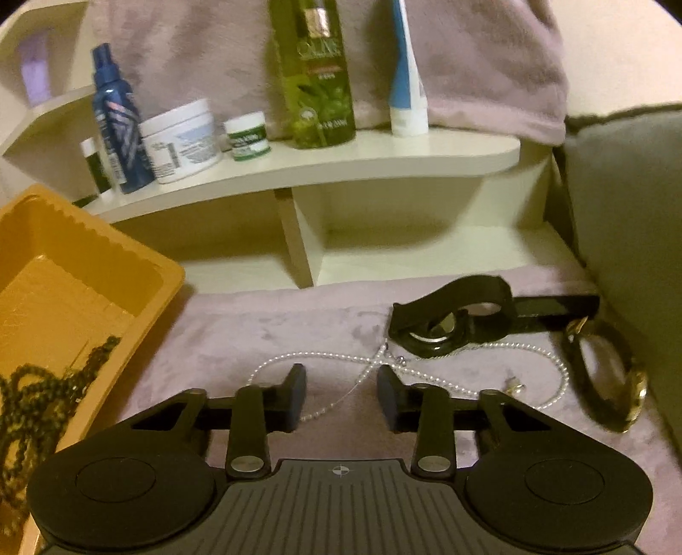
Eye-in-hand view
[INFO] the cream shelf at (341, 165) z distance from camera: 180mm
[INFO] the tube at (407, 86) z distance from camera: 179mm
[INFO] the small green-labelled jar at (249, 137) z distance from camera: 210mm
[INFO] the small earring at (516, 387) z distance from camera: 149mm
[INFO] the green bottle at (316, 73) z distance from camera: 171mm
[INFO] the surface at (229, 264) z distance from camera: 298mm
